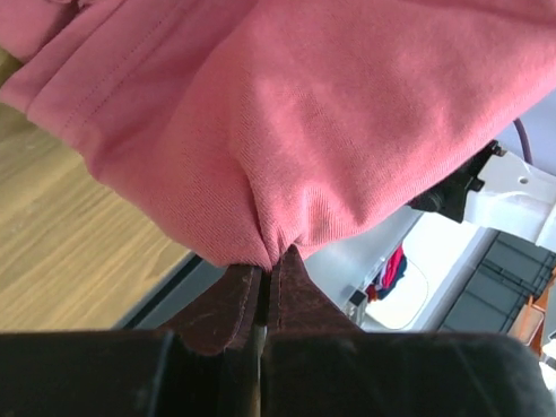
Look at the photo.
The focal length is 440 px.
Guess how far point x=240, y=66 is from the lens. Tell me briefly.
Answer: Roughly 14.3 cm.
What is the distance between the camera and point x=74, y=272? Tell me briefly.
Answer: 27.3 cm or so.
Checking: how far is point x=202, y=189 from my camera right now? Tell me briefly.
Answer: Approximately 13.0 cm.
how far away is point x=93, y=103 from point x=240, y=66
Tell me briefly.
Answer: Roughly 7.5 cm.
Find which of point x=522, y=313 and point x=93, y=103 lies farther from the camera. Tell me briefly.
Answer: Probably point x=522, y=313.
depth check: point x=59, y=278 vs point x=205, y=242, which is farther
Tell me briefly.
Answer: Point x=59, y=278 is the farther one.
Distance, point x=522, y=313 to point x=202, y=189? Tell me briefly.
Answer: Around 271.0 cm.
